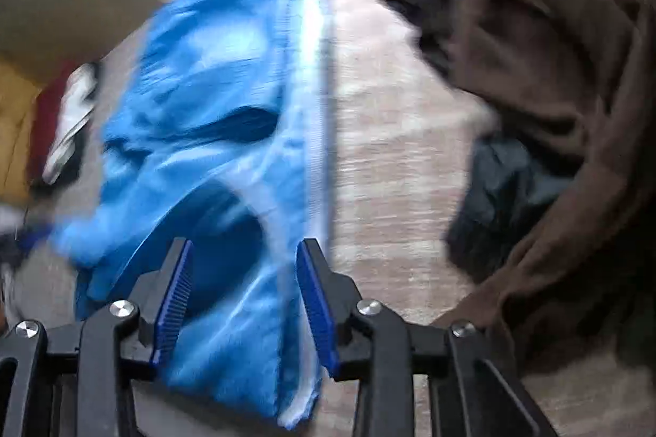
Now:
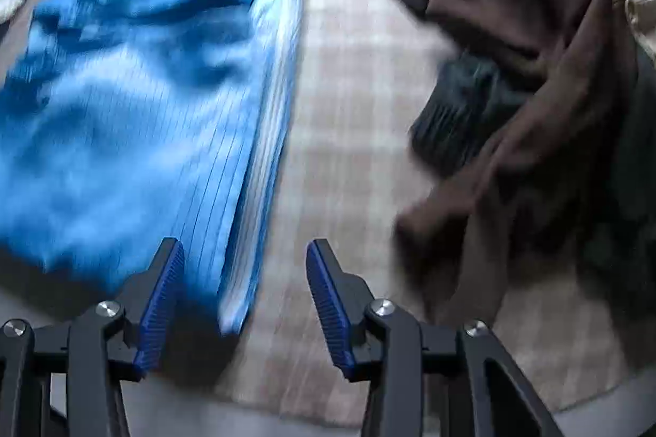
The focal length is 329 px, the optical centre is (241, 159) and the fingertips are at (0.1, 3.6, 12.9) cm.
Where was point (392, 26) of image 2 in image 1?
[421, 101]
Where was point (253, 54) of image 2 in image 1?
[292, 171]
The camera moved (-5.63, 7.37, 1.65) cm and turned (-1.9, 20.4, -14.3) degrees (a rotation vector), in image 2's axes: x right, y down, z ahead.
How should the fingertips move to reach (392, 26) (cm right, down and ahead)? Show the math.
Same point in image 1: (421, 101)
Lens distortion: too large to triangulate
Estimated depth ≈ 20.9 cm
Right of the camera ≈ 11.1 cm
Down from the camera ≈ -9.7 cm
From the fingertips = (right, down, depth) - fingertips = (11.1, -9.7, 20.9) - (0.1, 3.6, 12.9) = (11.0, -13.3, 8.0) cm
If I closed now, would that point be between the fingertips? no
